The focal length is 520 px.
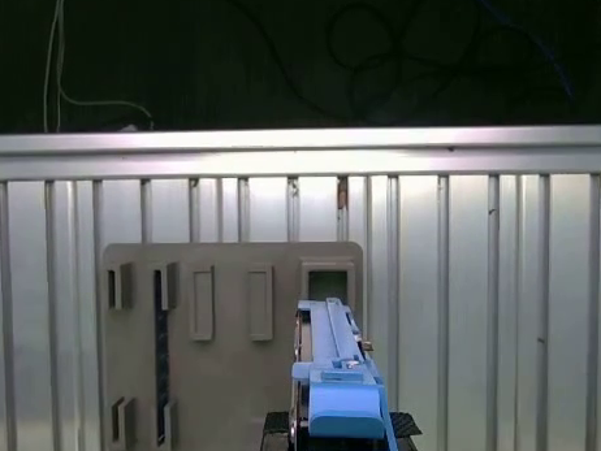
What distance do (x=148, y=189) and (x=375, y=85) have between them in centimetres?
92.4

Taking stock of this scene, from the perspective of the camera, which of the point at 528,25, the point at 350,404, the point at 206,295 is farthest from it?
the point at 528,25

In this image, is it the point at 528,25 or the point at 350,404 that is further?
the point at 528,25

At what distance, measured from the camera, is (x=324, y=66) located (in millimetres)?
1241

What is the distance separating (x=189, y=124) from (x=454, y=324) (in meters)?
0.99

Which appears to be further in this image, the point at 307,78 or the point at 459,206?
the point at 307,78

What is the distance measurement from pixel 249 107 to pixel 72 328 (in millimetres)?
910

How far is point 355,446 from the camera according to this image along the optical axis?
128 millimetres

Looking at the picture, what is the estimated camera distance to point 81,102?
1268 mm

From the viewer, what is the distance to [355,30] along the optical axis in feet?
4.06

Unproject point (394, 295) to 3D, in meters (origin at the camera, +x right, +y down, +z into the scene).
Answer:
(0.076, 0.057, 0.413)

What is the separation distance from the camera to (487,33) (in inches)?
48.30

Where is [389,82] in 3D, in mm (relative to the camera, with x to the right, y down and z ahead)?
(213, -342, 1238)

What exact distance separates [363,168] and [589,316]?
217 millimetres

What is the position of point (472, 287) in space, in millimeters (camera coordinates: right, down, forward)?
(138, 50, 411)

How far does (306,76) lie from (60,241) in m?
0.93

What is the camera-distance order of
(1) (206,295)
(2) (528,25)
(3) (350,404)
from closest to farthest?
(3) (350,404)
(1) (206,295)
(2) (528,25)

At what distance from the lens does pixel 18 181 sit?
423 mm

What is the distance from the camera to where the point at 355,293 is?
1.340ft

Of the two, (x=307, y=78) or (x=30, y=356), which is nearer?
(x=30, y=356)

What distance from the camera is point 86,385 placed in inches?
16.60

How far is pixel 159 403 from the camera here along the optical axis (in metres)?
0.39

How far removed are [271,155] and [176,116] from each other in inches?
35.86
